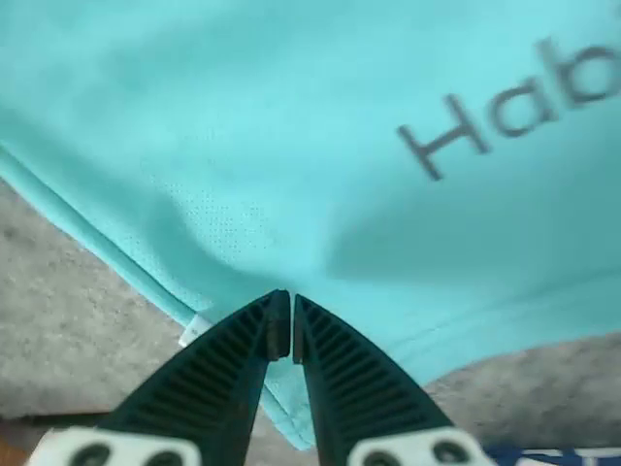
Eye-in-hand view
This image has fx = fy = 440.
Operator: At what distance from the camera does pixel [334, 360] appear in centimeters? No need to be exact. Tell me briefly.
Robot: The depth is 10 cm.
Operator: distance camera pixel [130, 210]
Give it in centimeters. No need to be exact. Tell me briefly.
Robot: 14 cm.
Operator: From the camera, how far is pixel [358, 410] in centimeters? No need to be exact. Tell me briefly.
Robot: Depth: 9 cm.
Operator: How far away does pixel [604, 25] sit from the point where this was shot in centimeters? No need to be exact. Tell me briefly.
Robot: Approximately 10 cm.
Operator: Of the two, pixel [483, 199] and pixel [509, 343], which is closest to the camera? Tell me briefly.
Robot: It's pixel [483, 199].
